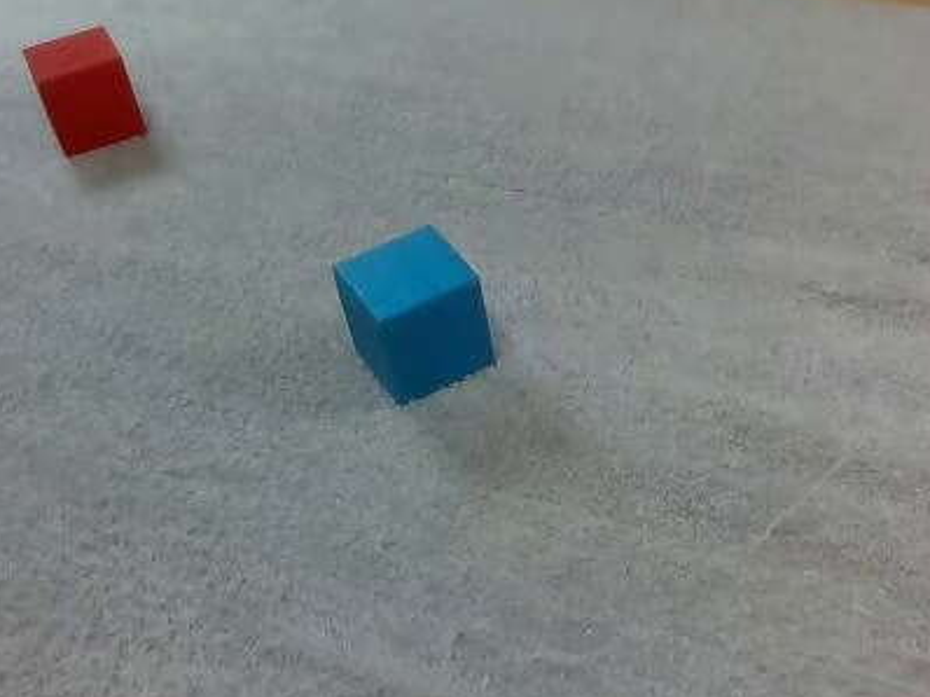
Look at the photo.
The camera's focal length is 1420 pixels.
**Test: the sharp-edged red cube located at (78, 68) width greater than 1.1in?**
Yes.

